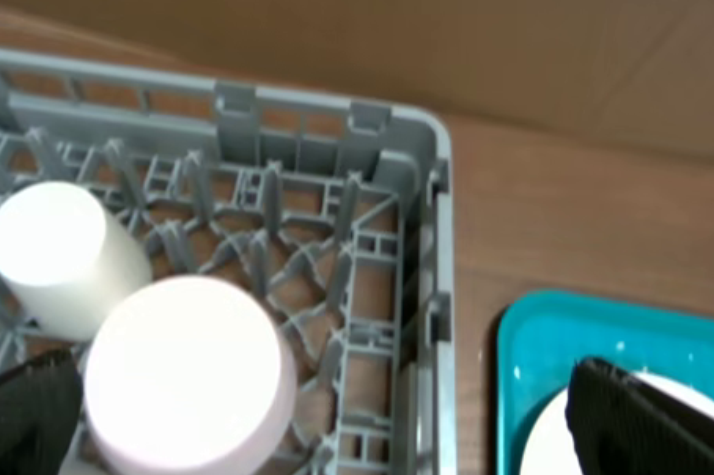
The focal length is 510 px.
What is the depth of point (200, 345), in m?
0.266
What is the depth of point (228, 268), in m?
0.385
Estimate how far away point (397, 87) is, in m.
0.495
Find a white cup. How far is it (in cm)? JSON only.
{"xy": [68, 258], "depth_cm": 25.5}
